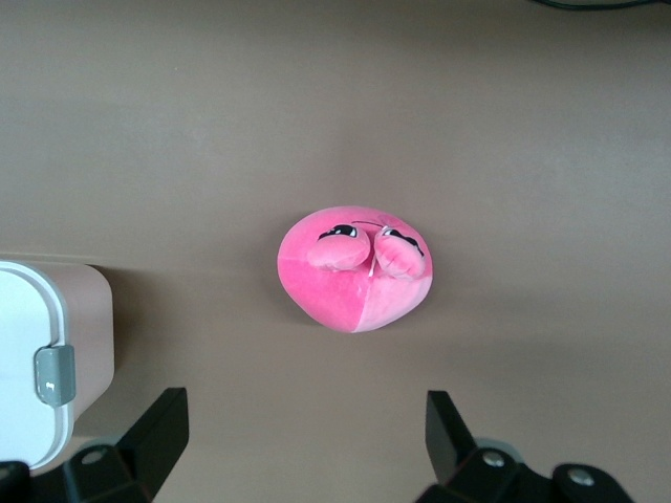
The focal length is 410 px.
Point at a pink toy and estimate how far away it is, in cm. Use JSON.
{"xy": [354, 266], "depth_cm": 37.9}
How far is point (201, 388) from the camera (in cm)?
58.6
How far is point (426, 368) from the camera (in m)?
0.574
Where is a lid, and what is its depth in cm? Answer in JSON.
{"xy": [36, 355], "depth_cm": 42.3}
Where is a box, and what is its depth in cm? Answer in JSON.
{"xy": [57, 343], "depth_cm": 43.3}
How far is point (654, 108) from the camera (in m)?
0.523
